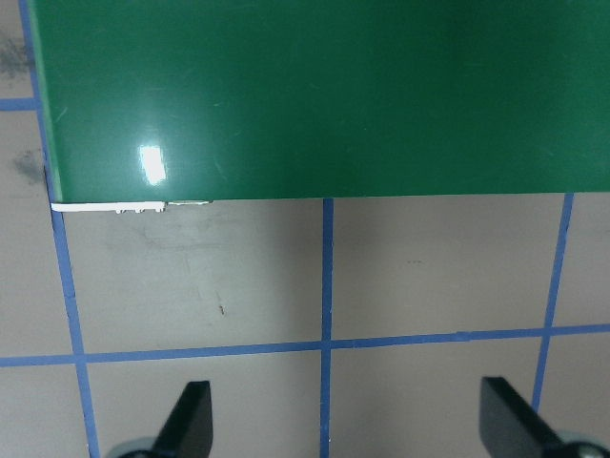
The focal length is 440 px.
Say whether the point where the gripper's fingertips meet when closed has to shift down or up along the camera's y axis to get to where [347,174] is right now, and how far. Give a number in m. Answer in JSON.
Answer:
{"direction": "up", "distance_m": 0.100}

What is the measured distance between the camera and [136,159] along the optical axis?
0.319 m

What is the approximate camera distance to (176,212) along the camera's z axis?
0.401 metres

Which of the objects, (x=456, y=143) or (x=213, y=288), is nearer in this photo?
(x=456, y=143)

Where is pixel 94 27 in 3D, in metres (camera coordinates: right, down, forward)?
(-0.144, -0.135, 0.294)

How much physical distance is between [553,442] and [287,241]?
32.3 cm

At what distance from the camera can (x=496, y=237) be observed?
0.441 m

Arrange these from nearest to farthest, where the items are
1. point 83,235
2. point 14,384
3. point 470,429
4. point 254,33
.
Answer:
point 254,33
point 83,235
point 14,384
point 470,429

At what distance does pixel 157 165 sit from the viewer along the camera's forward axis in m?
0.321

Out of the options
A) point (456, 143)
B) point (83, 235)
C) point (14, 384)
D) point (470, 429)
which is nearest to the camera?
point (456, 143)

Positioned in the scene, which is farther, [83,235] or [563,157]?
[83,235]

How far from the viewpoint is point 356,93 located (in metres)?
0.324

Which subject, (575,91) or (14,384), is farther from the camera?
(14,384)

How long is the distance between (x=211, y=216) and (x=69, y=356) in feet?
0.647

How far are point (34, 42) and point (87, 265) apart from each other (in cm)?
19.5

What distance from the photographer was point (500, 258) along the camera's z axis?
0.448m

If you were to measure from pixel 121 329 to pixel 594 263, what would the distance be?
0.485 m

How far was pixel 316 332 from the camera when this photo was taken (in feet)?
1.467

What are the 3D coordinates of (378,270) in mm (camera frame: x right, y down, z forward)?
(69, 42, 437)

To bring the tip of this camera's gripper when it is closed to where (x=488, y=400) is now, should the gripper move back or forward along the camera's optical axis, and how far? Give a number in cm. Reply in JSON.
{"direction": "back", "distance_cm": 2.3}

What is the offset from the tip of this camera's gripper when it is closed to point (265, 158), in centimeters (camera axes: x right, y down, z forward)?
(-4.4, -11.0, 16.7)

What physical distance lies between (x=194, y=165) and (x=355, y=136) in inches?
4.78

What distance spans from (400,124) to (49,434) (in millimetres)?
454

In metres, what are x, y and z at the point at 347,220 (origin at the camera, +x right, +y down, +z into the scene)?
(0.036, -0.007, 0.420)

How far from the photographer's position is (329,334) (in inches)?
17.69

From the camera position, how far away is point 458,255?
1.450ft

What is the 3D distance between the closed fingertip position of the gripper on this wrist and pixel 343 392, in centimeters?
33.1
